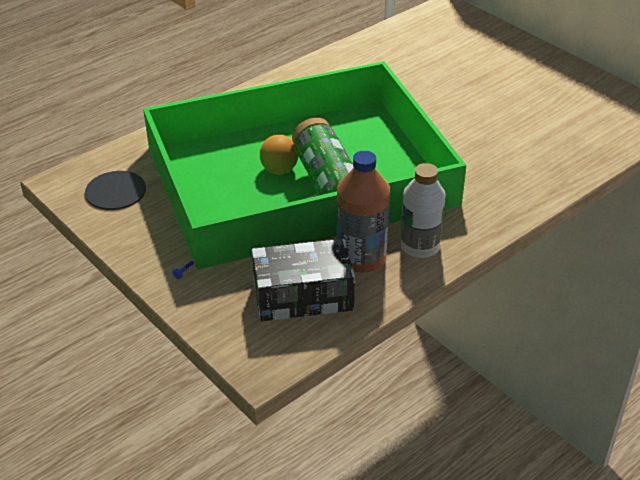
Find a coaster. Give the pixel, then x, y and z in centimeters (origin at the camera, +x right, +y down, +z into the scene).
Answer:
(115, 190), at (-30.5, -7.4, 149.1)

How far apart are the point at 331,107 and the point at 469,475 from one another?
100.3cm

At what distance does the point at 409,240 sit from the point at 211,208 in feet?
0.980

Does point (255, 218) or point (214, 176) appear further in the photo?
point (214, 176)

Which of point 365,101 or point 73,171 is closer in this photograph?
point 73,171

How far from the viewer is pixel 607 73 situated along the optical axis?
1.739 meters

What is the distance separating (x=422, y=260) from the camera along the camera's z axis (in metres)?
1.379

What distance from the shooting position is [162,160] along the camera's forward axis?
4.757 ft

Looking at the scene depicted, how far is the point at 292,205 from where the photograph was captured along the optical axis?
1.352 metres

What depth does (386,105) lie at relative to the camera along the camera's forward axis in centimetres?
164.9

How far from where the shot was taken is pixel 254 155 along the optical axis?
5.109 ft

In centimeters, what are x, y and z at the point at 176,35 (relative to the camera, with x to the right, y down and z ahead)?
(-53.1, -75.7, 370.1)

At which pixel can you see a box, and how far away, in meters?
(303,279), 1.261 meters

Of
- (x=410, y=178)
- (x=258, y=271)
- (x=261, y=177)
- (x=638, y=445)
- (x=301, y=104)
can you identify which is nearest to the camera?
(x=258, y=271)

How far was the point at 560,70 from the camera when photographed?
1.747 metres

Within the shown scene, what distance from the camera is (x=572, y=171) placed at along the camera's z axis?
1529 millimetres

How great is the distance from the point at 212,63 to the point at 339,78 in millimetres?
2018

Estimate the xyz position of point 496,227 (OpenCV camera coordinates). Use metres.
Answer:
(0.253, -0.018, 1.431)

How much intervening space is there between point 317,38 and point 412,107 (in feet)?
7.255
